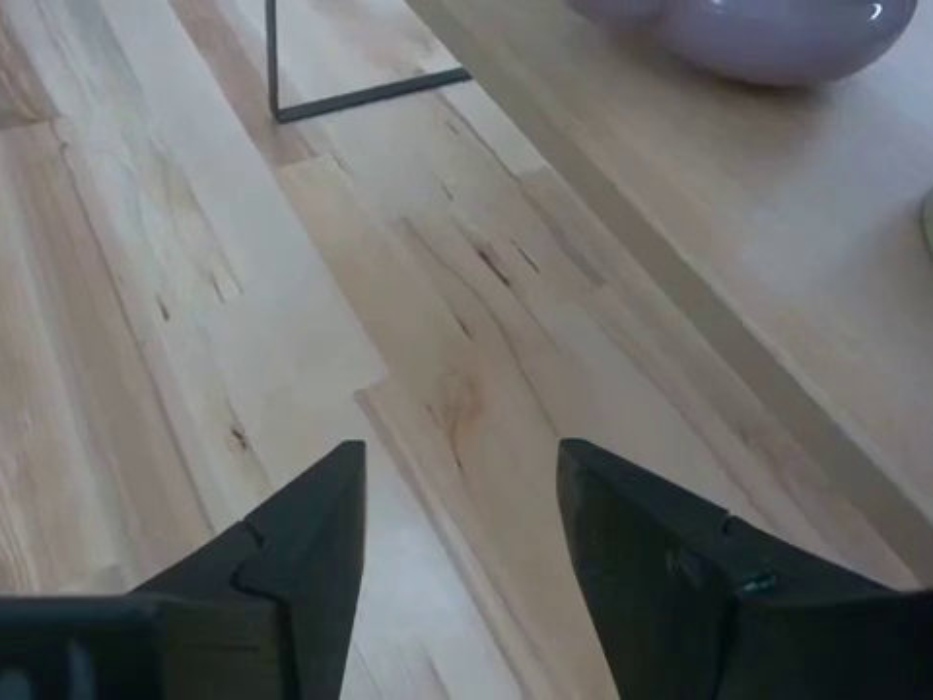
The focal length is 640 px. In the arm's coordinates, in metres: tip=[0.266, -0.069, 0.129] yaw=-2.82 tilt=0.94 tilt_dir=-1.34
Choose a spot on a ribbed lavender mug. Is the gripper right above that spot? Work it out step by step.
Ribbed lavender mug: at (770, 41)
Where the gripper would land: (378, 622)
Gap right in the image ≈ 0.086 m
Gap up in the image ≈ 0.117 m
Image right, in the arm's axes = (cos(yaw), sin(yaw)) = (cos(-2.82), sin(-2.82)) = (-0.949, -0.316)
Image up, in the arm's axes = (-sin(yaw), cos(yaw)) = (0.316, -0.949)
Move = gap right · image right + gap up · image up = 0.086 · (-0.949, -0.316) + 0.117 · (0.316, -0.949) = (-0.045, -0.138) m
New position = tip + move = (0.266, -0.069) + (-0.045, -0.138) = (0.221, -0.207) m
Distance to move = √((-0.045)² + (-0.138)²) = 0.145 m
Lined up (within 0.02 m)? 0.145 ≥ 0.02, so no
